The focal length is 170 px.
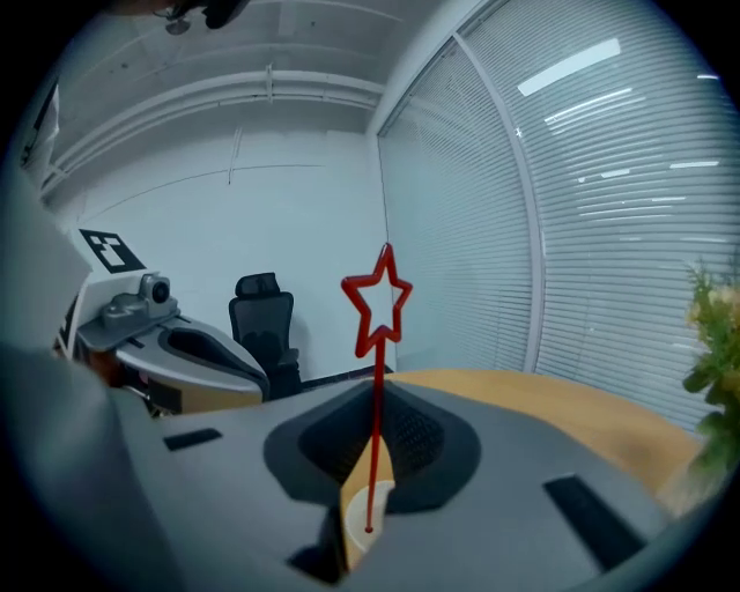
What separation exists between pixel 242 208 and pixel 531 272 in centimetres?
190.6

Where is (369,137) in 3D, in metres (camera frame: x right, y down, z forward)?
(-0.047, -1.574, 1.409)

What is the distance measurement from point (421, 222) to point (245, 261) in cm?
136.6

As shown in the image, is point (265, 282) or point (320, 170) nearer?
point (265, 282)

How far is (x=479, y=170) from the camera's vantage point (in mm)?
583

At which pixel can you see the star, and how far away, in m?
(377, 304), 1.508 m

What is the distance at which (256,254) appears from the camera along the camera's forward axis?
1256 mm

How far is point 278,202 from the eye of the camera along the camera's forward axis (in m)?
1.288

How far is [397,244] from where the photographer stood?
51.15 inches

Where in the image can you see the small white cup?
[360, 517]

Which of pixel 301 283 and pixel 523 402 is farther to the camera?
pixel 301 283

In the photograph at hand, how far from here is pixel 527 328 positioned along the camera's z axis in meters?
0.508

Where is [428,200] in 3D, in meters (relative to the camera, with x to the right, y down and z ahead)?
(0.313, -0.538, 0.918)

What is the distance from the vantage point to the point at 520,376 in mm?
355

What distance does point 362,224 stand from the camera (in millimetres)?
1546

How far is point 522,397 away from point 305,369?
1.562 metres

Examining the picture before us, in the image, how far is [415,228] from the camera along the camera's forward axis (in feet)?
3.514

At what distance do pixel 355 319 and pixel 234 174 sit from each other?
174.2 cm

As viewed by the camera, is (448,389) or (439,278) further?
(439,278)
